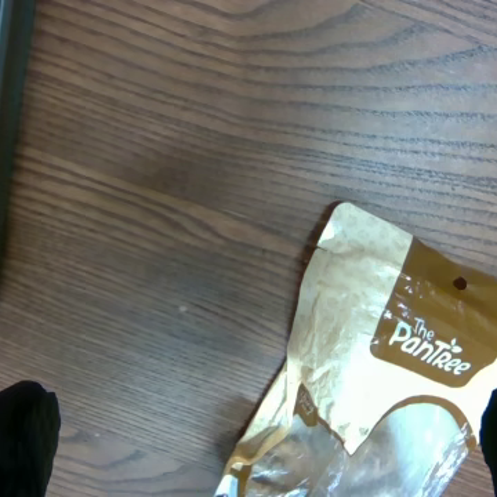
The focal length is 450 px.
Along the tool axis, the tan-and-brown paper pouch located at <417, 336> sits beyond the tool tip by 11.3 centimetres.
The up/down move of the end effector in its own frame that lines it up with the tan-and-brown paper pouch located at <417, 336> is 6.7 centimetres down.
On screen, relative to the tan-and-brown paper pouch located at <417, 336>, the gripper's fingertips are lower.
